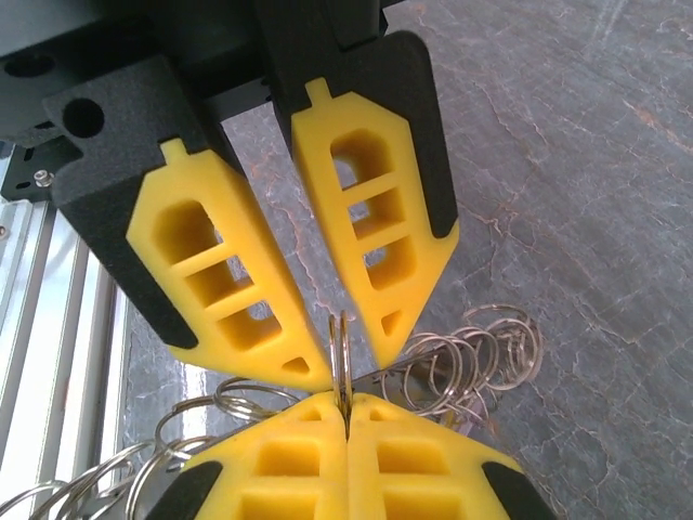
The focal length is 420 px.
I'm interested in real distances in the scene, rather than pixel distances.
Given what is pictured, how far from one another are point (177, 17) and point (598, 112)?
0.354 metres

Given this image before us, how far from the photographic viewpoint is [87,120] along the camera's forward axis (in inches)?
2.80

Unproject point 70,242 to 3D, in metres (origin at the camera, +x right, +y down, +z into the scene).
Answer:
(-0.201, -0.010, 0.301)

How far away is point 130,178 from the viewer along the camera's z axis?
71 mm

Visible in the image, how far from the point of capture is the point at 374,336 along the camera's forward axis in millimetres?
96

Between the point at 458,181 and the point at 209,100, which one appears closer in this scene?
the point at 209,100

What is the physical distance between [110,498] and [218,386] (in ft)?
0.227

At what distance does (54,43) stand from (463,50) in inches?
15.31

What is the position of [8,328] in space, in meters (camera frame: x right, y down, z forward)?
(-0.218, 0.046, 0.266)

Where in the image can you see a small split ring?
[343,348]

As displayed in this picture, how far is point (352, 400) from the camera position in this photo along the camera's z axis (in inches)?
3.39

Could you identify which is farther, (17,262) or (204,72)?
(17,262)

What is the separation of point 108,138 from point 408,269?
0.062 m

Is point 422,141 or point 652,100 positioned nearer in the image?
point 422,141

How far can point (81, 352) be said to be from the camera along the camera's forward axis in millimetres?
256

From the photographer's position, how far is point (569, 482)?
200 millimetres

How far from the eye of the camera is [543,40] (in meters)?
0.386

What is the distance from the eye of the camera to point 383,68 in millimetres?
74
